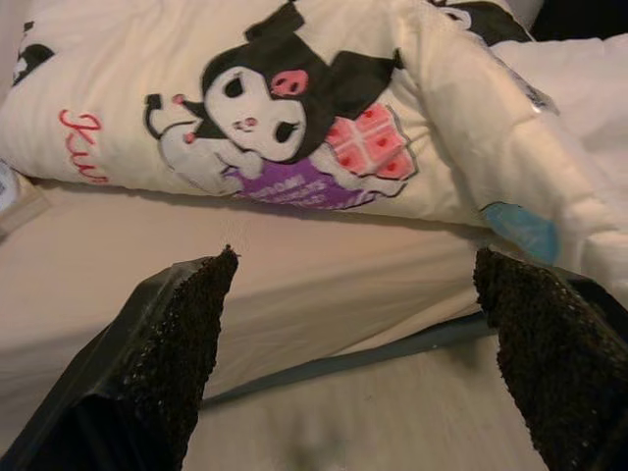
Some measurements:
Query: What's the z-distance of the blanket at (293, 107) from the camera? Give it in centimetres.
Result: 38.4 cm.
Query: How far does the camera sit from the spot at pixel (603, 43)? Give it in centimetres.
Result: 43.8 cm.
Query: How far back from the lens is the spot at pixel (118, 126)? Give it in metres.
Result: 0.391 m.
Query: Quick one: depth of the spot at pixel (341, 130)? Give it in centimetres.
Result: 37.9 cm.
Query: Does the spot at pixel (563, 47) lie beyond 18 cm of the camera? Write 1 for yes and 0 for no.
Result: 1
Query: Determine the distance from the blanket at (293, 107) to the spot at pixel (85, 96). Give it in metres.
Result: 0.217 m.
